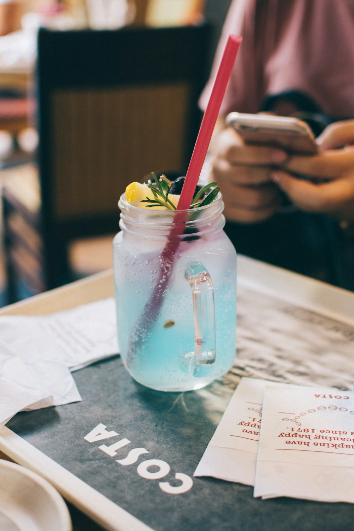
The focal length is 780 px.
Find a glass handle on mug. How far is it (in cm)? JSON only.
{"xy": [203, 320], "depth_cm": 53.2}
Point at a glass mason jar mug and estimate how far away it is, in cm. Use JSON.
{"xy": [175, 295], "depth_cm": 55.4}
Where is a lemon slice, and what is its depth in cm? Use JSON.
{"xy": [145, 194], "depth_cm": 55.4}
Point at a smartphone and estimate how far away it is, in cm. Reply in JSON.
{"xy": [274, 131], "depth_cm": 70.4}
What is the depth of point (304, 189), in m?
0.806
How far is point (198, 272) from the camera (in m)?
0.535
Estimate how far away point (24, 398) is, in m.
0.570
